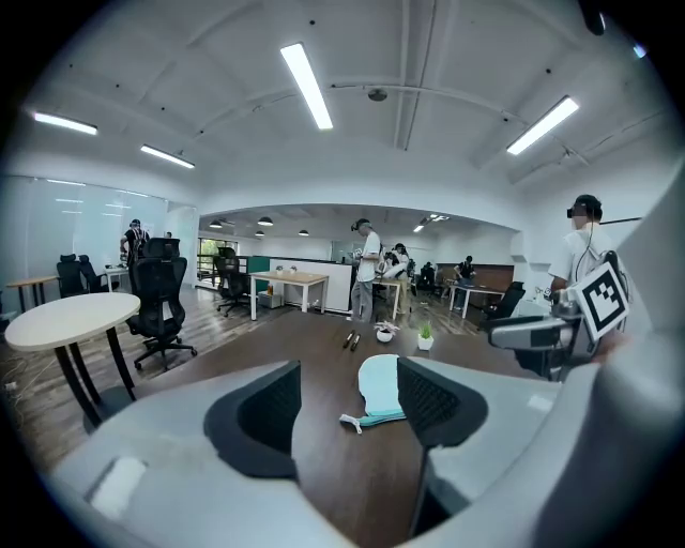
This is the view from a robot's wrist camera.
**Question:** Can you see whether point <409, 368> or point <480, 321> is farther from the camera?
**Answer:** point <480, 321>

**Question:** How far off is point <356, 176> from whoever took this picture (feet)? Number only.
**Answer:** 8.8

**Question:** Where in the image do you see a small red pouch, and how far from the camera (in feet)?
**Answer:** can't see any small red pouch

